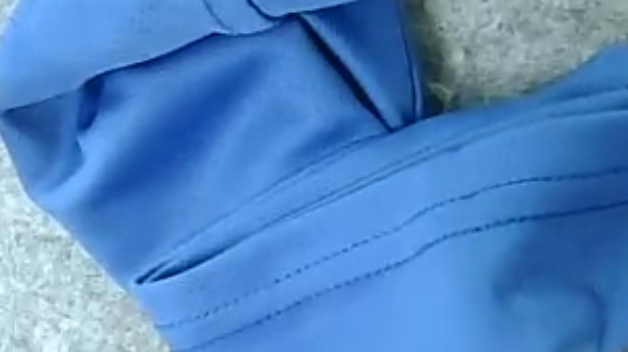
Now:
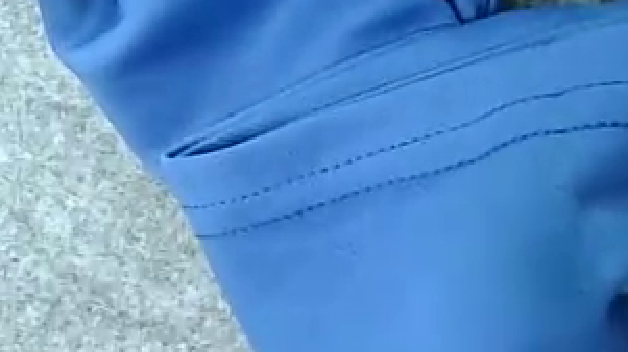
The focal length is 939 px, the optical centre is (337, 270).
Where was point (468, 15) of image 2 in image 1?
[395, 124]
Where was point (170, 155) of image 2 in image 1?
[138, 281]
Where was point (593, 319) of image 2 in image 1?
out of view
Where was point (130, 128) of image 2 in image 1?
[104, 258]
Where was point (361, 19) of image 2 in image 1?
[298, 140]
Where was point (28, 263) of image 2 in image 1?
out of view
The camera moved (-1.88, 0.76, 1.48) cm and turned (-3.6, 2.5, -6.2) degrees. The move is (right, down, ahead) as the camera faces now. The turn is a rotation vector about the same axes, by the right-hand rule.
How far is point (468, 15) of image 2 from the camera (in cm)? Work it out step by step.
In image 1: (395, 124)
Lens distortion: small
Without the rotation = (395, 124) rotated by (3.6, -2.5, 6.2) degrees = (373, 68)
Disparity in x = 373 - 468 = -95 px
Pixels from centre = 373 - 337 = 36 px
Depth = (focal length * move right - pixels from centre * move ahead) / disparity = (939 * (-1.88) - 36 * 1.48) / (-95) = (-1765.32 - 53.28) / (-95) = -1818.6 / (-95) = 19.1 cm
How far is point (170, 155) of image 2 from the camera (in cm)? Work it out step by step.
In image 1: (138, 281)
Lens distortion: small
Without the rotation = (138, 281) rotated by (3.6, -2.5, 6.2) degrees = (98, 198)
Disparity in x = 98 - 170 = -72 px
Pixels from centre = 98 - 337 = -239 px
Depth = (focal length * move right - pixels from centre * move ahead) / disparity = (939 * (-1.88) - (-239) * 1.48) / (-72) = (-1765.32 - (-353.72)) / (-72) = -1411.6 / (-72) = 19.6 cm
